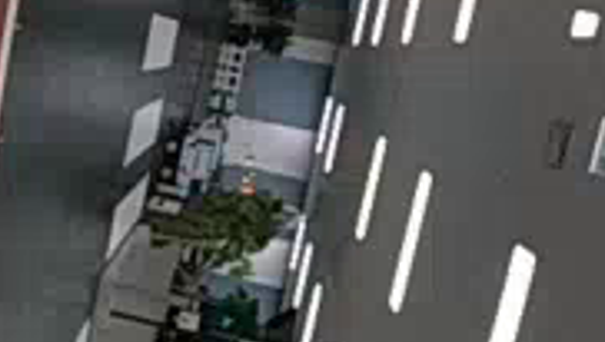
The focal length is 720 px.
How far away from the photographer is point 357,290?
838.1 cm

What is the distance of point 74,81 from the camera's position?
4.39 metres

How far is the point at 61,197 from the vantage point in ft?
15.15

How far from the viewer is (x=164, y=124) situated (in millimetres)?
8685

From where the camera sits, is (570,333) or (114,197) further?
(114,197)

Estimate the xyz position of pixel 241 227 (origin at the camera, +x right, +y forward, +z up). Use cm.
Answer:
(-81.7, 933.0, -71.8)

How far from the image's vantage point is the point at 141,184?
25.868 ft

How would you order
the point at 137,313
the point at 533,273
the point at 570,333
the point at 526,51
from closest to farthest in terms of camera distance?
the point at 570,333 → the point at 533,273 → the point at 526,51 → the point at 137,313

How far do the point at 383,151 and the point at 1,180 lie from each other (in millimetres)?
5629

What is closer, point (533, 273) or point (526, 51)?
point (533, 273)

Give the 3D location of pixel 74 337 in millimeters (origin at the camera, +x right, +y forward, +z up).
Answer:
(-1959, 6067, -1438)

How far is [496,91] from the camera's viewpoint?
5297 millimetres

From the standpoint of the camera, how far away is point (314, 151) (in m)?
13.83

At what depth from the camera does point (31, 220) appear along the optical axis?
4099 mm

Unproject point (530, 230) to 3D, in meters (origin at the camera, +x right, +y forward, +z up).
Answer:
(1.219, 4.314, -0.318)

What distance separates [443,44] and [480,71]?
1.35m

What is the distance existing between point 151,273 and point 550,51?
5967mm

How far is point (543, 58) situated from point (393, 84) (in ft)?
13.71

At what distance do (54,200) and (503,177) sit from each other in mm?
2867

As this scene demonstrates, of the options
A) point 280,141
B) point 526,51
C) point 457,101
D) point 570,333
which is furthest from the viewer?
point 280,141

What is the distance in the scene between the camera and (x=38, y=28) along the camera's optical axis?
3.47m

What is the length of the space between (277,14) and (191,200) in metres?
5.40

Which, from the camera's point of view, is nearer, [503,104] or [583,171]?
[583,171]
